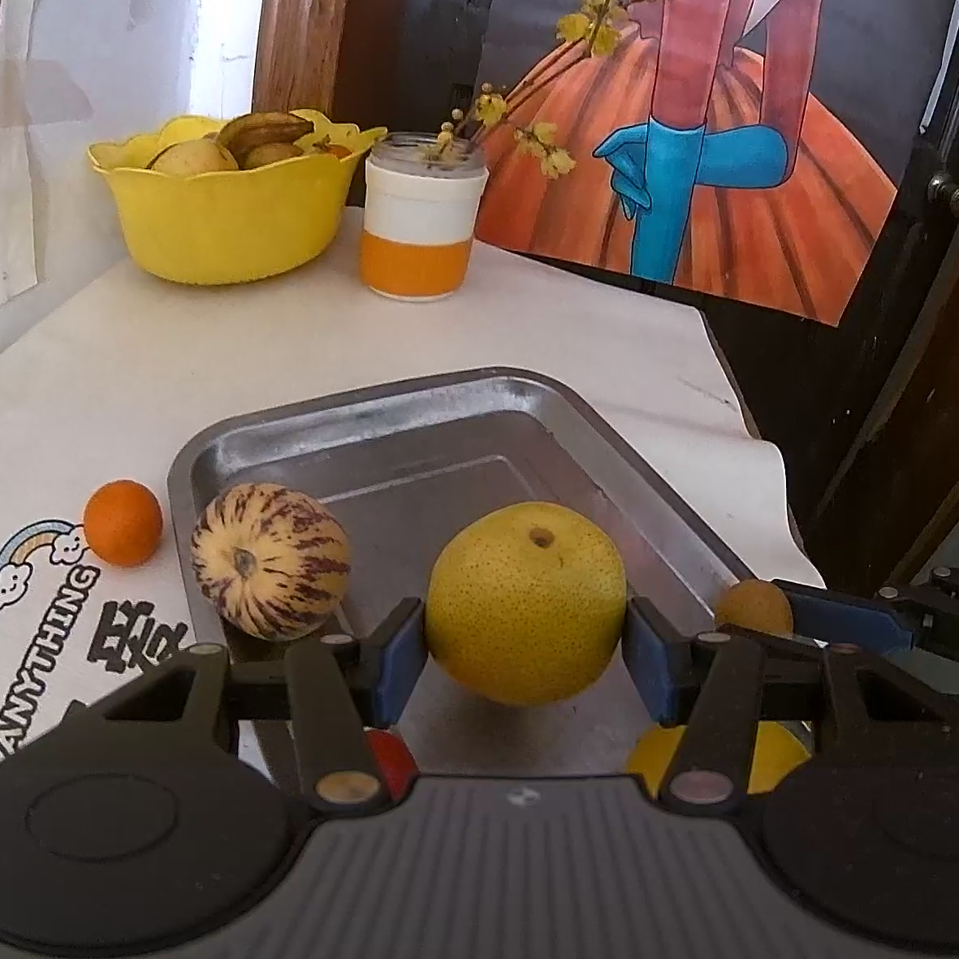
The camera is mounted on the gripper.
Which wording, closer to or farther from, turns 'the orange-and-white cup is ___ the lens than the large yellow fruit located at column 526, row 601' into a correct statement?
farther from
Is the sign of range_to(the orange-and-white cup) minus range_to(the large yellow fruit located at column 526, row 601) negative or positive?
positive
